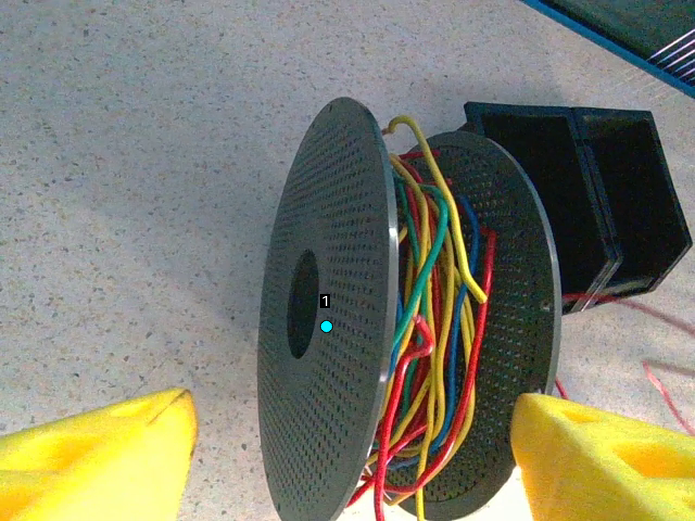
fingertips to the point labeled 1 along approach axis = 0.073 m
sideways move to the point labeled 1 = left 0.011 m
